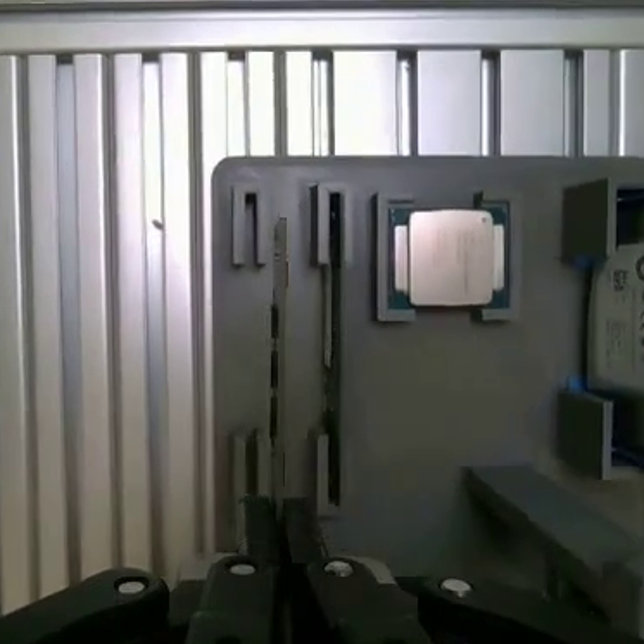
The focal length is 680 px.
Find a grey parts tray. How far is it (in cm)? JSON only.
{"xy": [434, 394], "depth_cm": 31.3}
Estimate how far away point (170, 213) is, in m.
0.321
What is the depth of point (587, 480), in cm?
31.6
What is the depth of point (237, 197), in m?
0.291
